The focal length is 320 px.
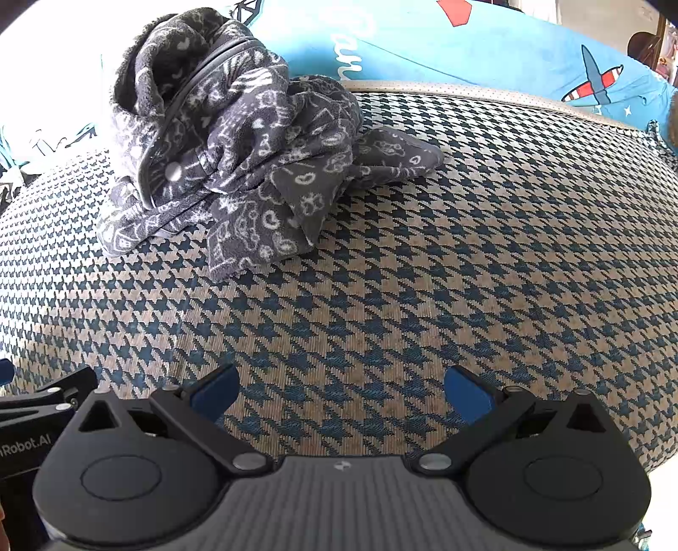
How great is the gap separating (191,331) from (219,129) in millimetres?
150

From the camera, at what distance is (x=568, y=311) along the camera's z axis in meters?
0.204

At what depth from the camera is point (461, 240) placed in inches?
9.67

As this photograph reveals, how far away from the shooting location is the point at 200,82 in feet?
0.583

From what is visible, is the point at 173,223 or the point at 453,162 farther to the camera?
the point at 453,162

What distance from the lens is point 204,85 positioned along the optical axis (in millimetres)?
179

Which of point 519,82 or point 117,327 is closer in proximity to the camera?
point 117,327

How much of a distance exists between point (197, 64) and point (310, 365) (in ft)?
0.810

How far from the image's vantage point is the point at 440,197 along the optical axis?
274mm

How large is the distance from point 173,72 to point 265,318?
21.3cm

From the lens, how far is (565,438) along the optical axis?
2.11 inches

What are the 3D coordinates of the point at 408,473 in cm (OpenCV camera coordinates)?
(1.3, 3.5, 5.3)

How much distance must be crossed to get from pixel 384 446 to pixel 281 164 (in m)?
0.210

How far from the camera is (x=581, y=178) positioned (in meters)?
0.293

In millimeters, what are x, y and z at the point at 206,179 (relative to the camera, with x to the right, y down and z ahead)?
(-115, -99, 241)

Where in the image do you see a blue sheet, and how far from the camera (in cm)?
(466, 46), 36.2 cm

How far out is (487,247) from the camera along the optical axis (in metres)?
0.241

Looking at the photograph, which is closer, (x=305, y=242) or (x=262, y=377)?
(x=262, y=377)
